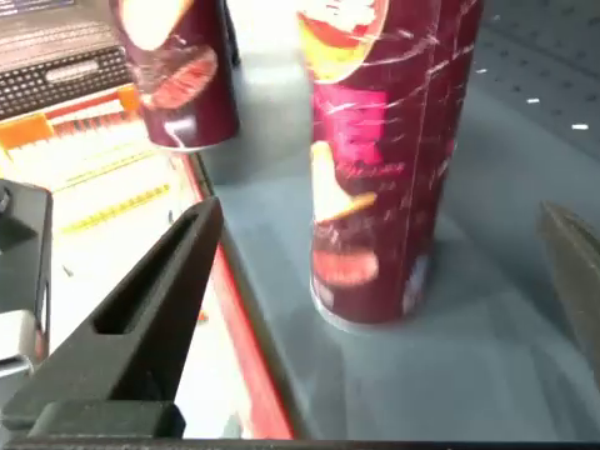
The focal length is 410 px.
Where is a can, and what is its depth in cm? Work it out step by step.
Location: (171, 31)
Edge pixels: (133, 78), (228, 65)
Size in the image = √((228 − 133)² + (78 − 65)²) = 96 px
Real size ≈ 5.8 cm
Distance = focal length × real size / size in the image = 410 × 5.8 / 96 = 24.8 cm
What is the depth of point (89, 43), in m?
0.630
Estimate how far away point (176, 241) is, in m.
0.101
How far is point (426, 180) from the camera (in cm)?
16.3
